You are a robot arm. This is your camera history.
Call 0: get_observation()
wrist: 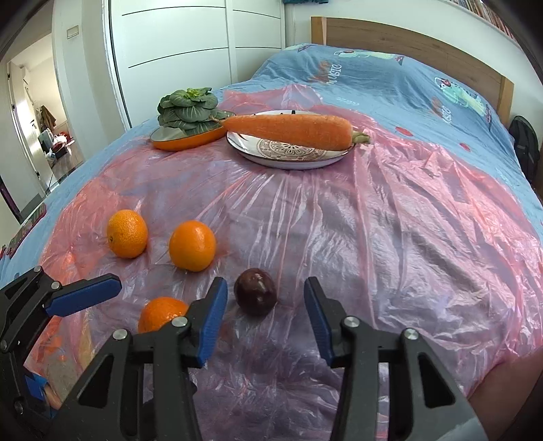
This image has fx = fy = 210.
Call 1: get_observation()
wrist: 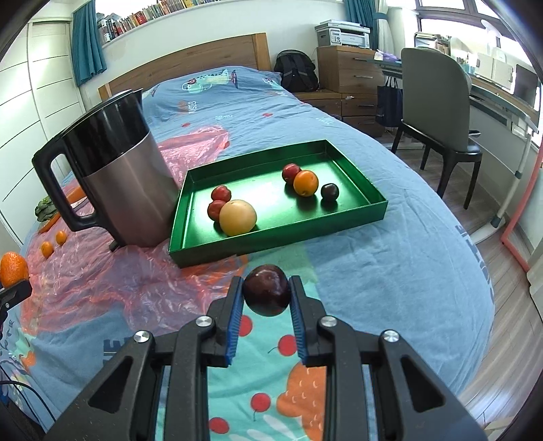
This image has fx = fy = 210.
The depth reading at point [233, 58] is 127.0 centimetres.
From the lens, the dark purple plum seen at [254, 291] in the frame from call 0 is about 11.7 centimetres away.
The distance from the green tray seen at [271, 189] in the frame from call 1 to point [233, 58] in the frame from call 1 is 162.8 centimetres.
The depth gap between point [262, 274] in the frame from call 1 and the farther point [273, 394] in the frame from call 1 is 3.4 centimetres.
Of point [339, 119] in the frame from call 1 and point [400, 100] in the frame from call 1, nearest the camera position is point [400, 100] in the frame from call 1.
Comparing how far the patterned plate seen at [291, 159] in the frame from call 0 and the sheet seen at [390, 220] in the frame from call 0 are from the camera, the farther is the patterned plate.
